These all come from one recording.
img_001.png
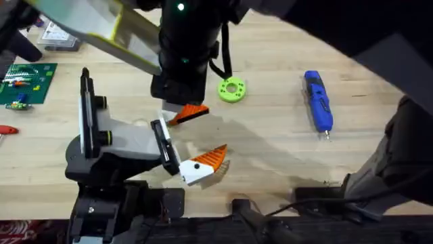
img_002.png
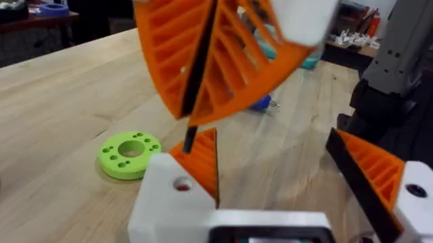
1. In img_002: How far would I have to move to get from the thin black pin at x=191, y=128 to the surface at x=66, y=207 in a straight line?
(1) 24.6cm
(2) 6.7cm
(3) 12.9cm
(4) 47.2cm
1
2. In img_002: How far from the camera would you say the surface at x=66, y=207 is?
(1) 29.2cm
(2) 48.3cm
1
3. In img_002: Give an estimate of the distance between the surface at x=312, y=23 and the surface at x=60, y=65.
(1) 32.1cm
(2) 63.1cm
2
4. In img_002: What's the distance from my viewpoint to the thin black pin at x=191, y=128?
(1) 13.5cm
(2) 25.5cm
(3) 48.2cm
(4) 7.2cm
1
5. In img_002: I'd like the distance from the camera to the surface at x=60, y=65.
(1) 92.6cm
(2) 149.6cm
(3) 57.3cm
3
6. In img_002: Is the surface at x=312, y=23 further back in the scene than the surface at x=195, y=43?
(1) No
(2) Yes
1
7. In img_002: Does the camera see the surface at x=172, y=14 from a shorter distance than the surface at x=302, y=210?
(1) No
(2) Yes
2
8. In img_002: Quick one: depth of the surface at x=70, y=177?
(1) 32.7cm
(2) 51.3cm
1
